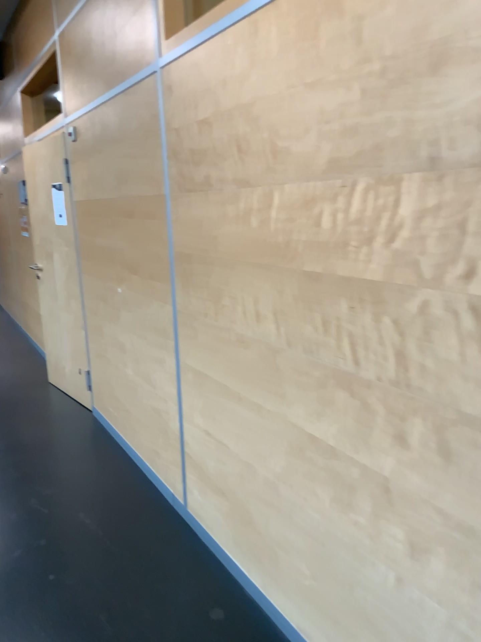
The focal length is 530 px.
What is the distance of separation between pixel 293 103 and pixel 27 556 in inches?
84.9

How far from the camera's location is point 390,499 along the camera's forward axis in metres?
1.33

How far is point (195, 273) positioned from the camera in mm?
2160

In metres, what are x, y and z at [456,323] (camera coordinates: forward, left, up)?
(1.09, -0.45, -0.02)

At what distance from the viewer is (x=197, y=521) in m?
2.47

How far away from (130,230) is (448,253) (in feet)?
6.51

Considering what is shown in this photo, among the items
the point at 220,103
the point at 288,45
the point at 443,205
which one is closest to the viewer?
the point at 443,205

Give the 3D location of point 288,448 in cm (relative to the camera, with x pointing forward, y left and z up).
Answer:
(173, -16, -44)

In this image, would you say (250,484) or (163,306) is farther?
(163,306)

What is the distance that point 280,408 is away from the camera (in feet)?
5.68

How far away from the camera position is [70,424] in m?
3.77

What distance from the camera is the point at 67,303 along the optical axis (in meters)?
4.07

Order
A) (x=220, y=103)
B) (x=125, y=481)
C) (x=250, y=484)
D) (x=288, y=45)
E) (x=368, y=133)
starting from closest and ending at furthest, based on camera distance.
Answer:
(x=368, y=133) < (x=288, y=45) < (x=220, y=103) < (x=250, y=484) < (x=125, y=481)

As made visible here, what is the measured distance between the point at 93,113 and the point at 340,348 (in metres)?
2.33

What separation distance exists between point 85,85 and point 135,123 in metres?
0.84

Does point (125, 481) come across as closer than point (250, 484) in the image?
No

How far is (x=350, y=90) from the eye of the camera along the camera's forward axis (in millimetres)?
1264

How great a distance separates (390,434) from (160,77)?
5.53 ft

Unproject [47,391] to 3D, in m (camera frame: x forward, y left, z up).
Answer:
(4.44, 1.61, -0.65)

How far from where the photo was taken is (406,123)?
1.14 metres

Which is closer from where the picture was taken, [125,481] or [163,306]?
[163,306]

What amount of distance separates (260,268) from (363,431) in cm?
62

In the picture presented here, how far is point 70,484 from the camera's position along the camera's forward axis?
9.63 ft
